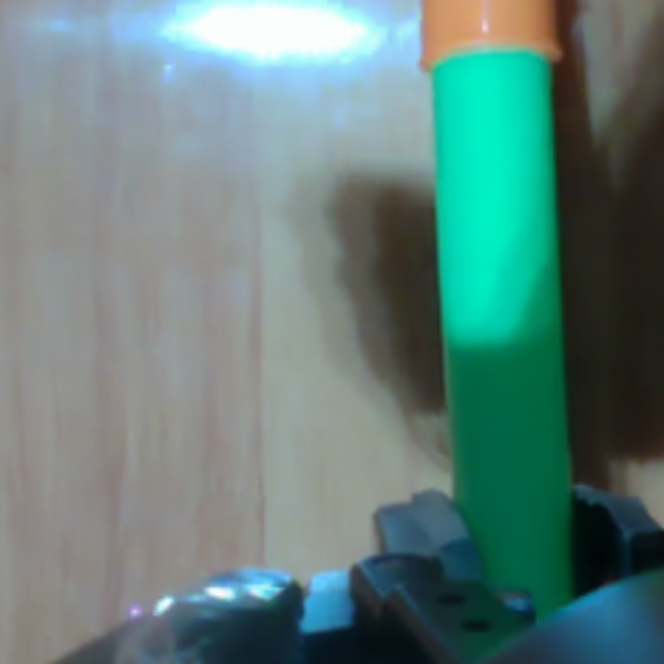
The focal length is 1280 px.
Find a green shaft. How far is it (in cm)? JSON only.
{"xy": [498, 134], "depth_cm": 18.5}
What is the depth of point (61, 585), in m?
0.30
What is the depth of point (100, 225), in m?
0.27
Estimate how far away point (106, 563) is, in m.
0.29
